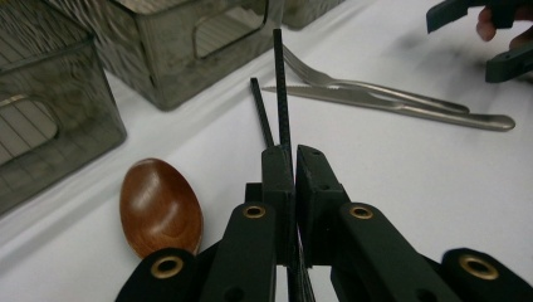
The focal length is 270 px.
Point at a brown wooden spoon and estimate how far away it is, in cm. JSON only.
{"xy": [160, 208], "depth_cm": 15.4}
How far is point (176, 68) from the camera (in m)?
0.195
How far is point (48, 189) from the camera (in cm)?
16.9
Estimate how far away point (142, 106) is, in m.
0.218
